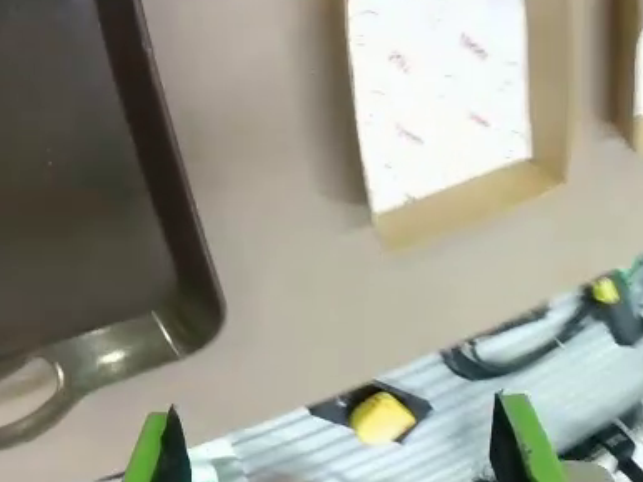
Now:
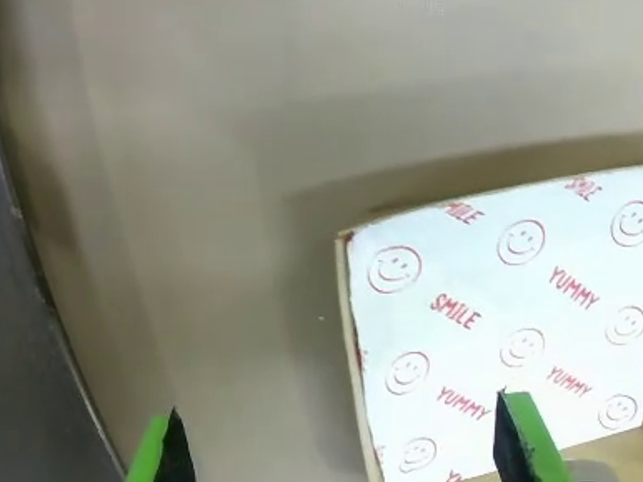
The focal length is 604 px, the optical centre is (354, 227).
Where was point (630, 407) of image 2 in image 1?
[520, 141]
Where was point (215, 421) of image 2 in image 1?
[241, 161]
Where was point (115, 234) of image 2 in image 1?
[177, 15]
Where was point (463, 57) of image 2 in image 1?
out of view
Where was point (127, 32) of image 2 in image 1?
out of view
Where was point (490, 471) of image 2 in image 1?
[431, 194]
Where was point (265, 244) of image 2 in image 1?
[280, 16]
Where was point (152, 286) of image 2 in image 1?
[201, 52]
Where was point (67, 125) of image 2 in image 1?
out of view
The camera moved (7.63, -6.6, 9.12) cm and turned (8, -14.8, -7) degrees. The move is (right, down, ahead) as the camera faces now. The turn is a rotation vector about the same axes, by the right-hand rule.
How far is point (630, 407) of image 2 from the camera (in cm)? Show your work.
Match in image 1: (520, 141)
Lens distortion: too large to triangulate
Depth ≈ 24.1 cm
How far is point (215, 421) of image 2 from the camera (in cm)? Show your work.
Match in image 1: (241, 161)
Lens distortion: too large to triangulate
Depth ≈ 21.8 cm
